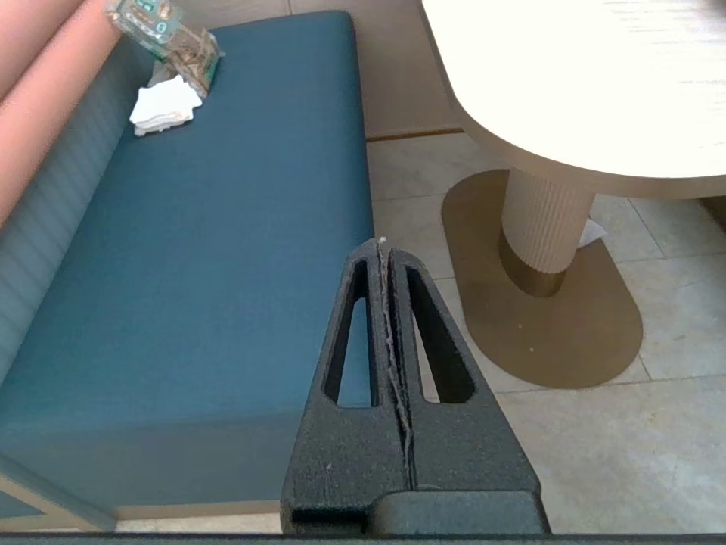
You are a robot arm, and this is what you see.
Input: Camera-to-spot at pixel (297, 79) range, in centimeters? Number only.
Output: 110.1
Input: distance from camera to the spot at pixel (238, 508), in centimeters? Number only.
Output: 85.4
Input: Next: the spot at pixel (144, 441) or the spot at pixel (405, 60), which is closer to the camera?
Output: spot at pixel (144, 441)
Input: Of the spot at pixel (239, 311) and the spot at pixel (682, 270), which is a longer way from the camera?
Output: spot at pixel (682, 270)
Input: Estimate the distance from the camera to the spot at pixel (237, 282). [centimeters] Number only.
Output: 71.0
